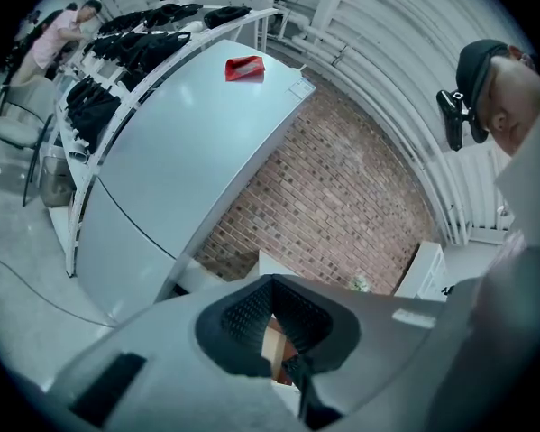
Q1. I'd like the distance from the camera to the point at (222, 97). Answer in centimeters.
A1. Looks like 36.0 cm.

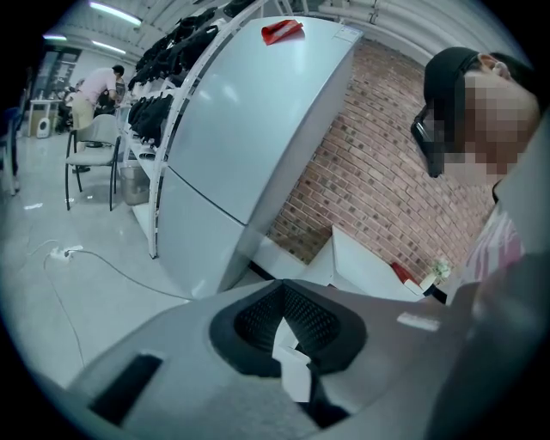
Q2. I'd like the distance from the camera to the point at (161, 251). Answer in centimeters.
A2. Looks like 64.7 cm.

